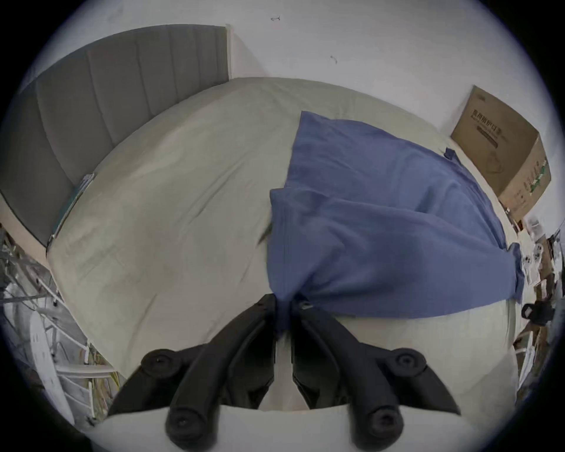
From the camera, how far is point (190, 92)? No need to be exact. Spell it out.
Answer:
four hundred sixty-nine millimetres
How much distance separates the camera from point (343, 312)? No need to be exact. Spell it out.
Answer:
one hundred eleven millimetres
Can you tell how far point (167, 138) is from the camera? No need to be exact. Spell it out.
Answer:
two hundred forty-nine millimetres
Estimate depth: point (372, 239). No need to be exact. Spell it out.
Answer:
one hundred forty-one millimetres
